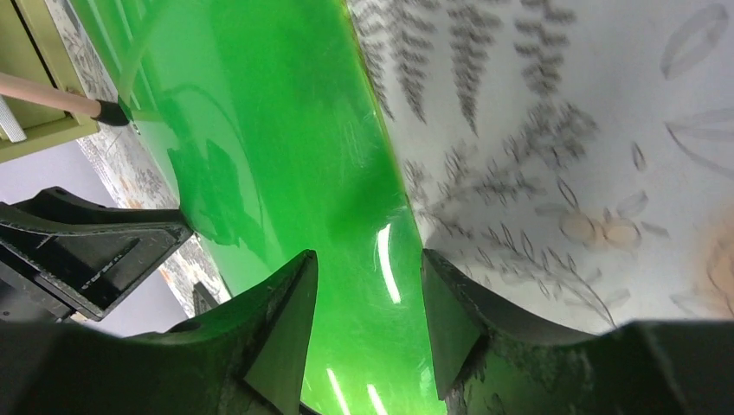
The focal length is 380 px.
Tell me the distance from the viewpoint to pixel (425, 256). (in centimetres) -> 13.5 centimetres
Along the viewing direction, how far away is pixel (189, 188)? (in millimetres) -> 287 millimetres
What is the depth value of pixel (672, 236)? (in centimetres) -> 8.8 centimetres
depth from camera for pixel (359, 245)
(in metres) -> 0.177 metres
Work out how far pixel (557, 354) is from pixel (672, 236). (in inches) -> 2.7 inches
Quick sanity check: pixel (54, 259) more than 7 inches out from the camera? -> yes
